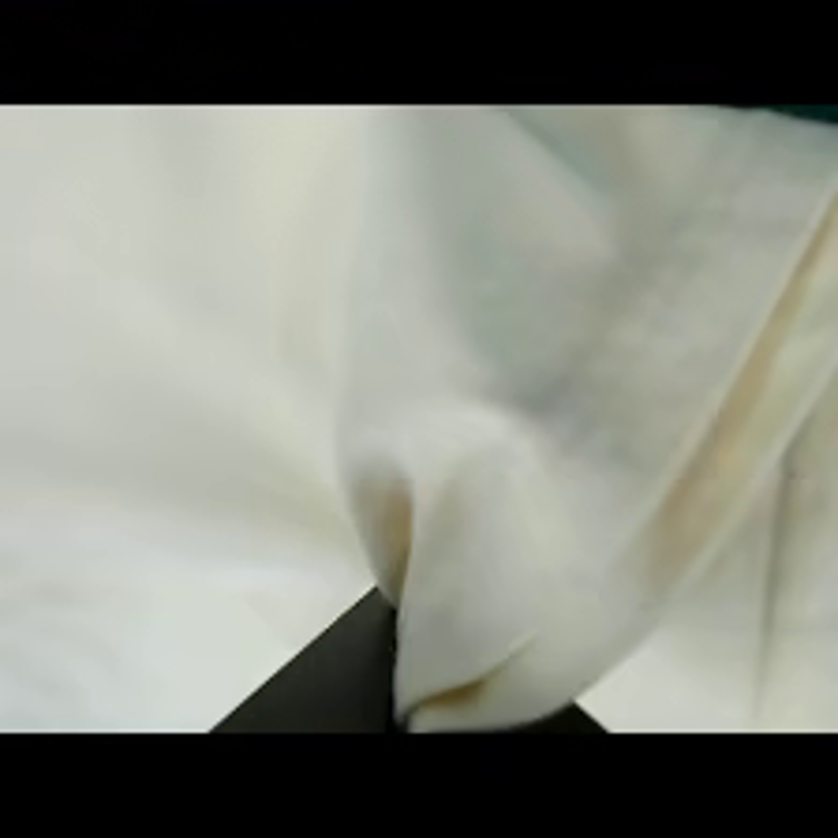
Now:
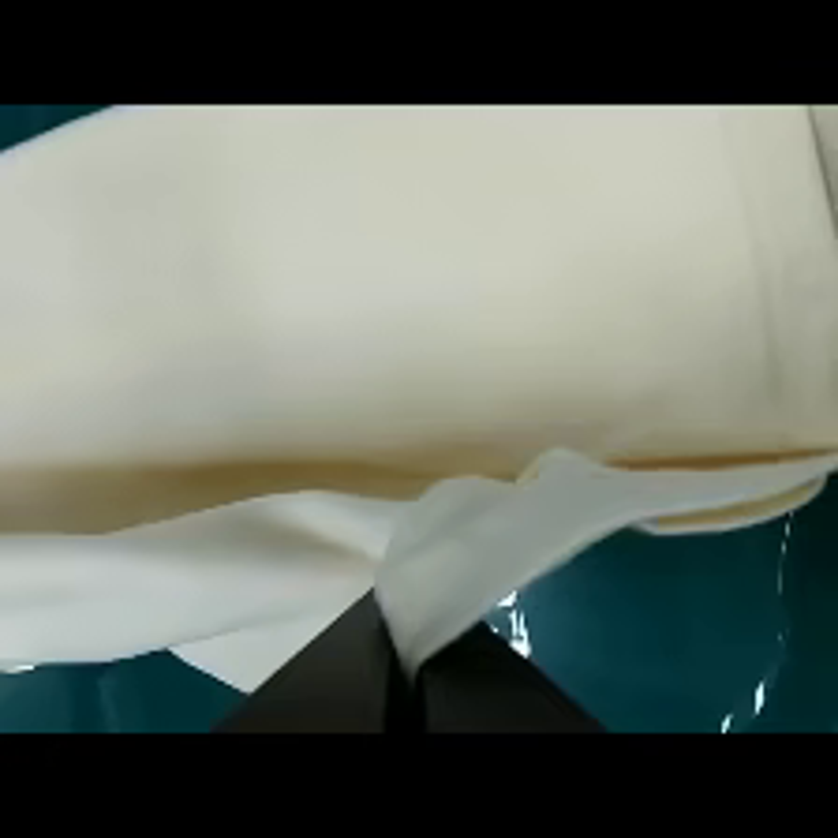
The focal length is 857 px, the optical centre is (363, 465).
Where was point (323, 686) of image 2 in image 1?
on the gripper
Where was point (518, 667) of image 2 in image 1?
on the gripper
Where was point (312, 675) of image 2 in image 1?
on the gripper
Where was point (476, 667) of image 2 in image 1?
on the gripper
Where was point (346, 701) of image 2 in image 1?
on the gripper
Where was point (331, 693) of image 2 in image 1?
on the gripper
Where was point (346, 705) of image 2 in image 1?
on the gripper
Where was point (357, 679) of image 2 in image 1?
on the gripper
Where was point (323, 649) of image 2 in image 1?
on the gripper
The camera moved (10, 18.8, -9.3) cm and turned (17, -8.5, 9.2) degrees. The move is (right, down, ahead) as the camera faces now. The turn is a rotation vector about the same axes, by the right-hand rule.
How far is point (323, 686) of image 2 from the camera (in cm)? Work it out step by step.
In image 1: it moves with the camera, so can't triangulate
Depth by eye ≈ 11.8 cm
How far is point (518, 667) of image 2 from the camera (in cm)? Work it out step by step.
In image 1: it moves with the camera, so can't triangulate
Depth by eye ≈ 12.3 cm
